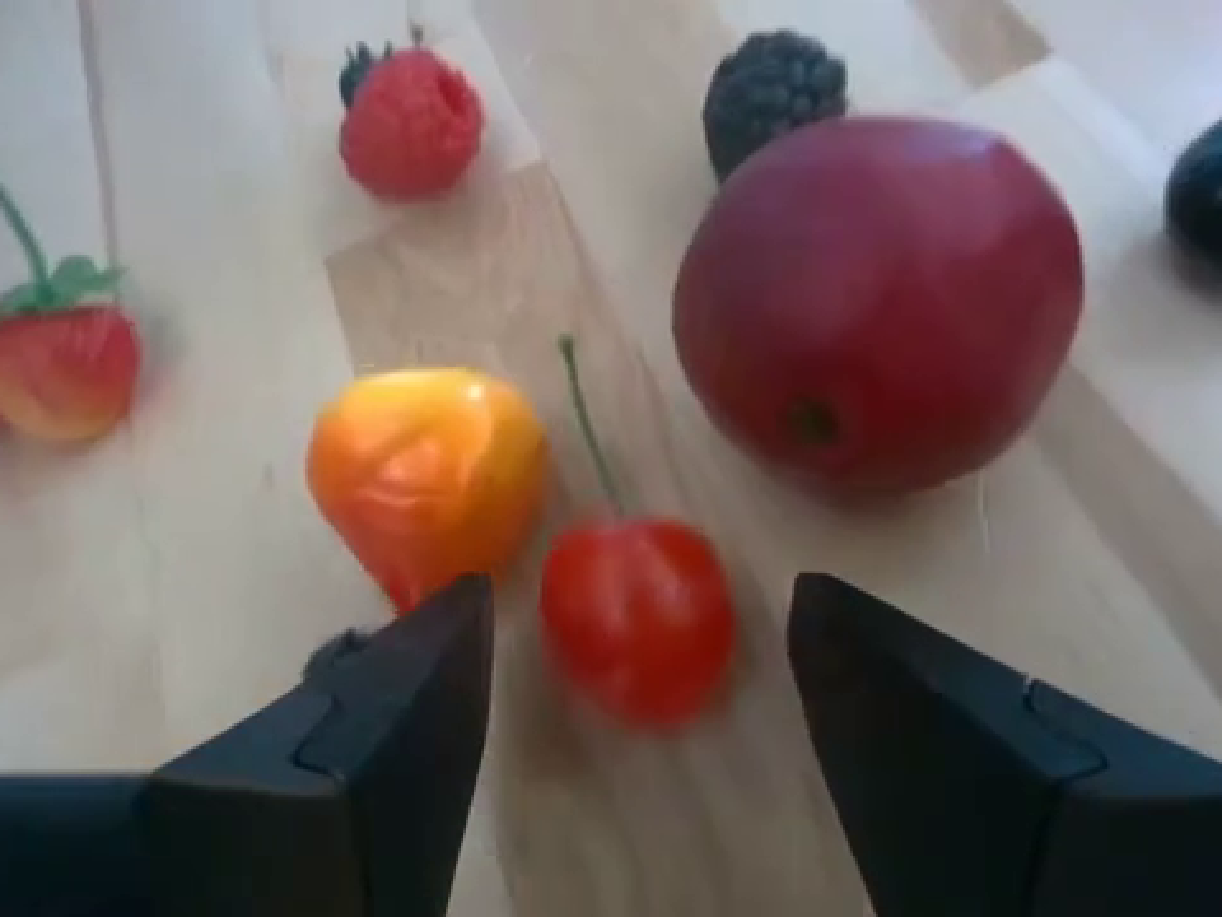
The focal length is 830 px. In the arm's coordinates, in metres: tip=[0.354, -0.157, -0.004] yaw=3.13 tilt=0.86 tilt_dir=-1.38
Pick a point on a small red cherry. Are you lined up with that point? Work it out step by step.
Small red cherry: at (632, 620)
Spot straight below the gripper: (659, 610)
Error right in the image: about -0.002 m
Error up in the image: about -0.004 m
Image right, in the arm's axes = (cos(yaw), sin(yaw)) = (cos(3.13), sin(3.13)) = (-1.000, 0.012)
Image up, in the arm's axes = (-sin(yaw), cos(yaw)) = (-0.012, -1.000)
Move = error right * image right + error up * image up = -0.002 * (-1.000, 0.012) + (-0.004) * (-0.012, -1.000) = (0.002, 0.004) m
Target = tip + move = (0.354, -0.157) + (0.002, 0.004) = (0.356, -0.153) m
Length of the move = sqrt(0.002^2 + 0.004^2) = 0.004 m
Lined up (within 0.02 m)? 0.004 < 0.02, so yes
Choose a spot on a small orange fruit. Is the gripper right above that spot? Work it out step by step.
Small orange fruit: at (423, 477)
Spot straight below the gripper: (659, 610)
Error right in the image: about -0.025 m
Error up in the image: about 0.013 m
Image right, in the arm's axes = (cos(yaw), sin(yaw)) = (cos(3.13), sin(3.13)) = (-1.000, 0.012)
Image up, in the arm's axes = (-sin(yaw), cos(yaw)) = (-0.012, -1.000)
Move = error right * image right + error up * image up = -0.025 * (-1.000, 0.012) + 0.013 * (-0.012, -1.000) = (0.025, -0.013) m
Target = tip + move = (0.354, -0.157) + (0.025, -0.013) = (0.379, -0.170) m
Length of the move = sqrt(0.025^2 + (-0.013)^2) = 0.028 m
Lined up (within 0.02 m)? 0.028 >= 0.02, so no
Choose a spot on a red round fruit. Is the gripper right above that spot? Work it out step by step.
Red round fruit: at (879, 301)
Spot straight below the gripper: (659, 610)
Error right in the image: about 0.030 m
Error up in the image: about 0.021 m
Image right, in the arm's axes = (cos(yaw), sin(yaw)) = (cos(3.13), sin(3.13)) = (-1.000, 0.012)
Image up, in the arm's axes = (-sin(yaw), cos(yaw)) = (-0.012, -1.000)
Move = error right * image right + error up * image up = 0.030 * (-1.000, 0.012) + 0.021 * (-0.012, -1.000) = (-0.030, -0.021) m
Target = tip + move = (0.354, -0.157) + (-0.030, -0.021) = (0.324, -0.178) m
Length of the move = sqrt((-0.030)^2 + (-0.021)^2) = 0.037 m
Lined up (within 0.02 m)? 0.037 >= 0.02, so no
